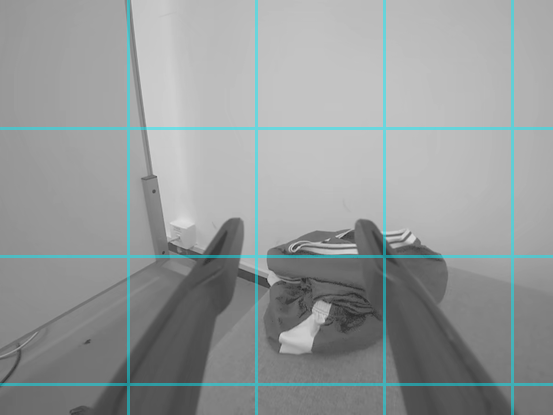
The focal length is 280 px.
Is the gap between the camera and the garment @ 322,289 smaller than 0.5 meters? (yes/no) Yes
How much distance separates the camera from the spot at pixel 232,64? Around 0.790 meters
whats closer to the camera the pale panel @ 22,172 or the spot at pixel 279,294 The spot at pixel 279,294
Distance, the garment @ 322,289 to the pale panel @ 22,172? Around 0.712 meters
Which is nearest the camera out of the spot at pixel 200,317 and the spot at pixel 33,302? The spot at pixel 200,317
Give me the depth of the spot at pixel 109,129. Around 0.778 meters
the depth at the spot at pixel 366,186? Around 0.695 meters
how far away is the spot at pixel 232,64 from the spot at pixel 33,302 Around 0.806 meters
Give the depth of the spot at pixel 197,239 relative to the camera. Around 1.107 meters
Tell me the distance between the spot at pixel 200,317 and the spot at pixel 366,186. Around 0.675 meters
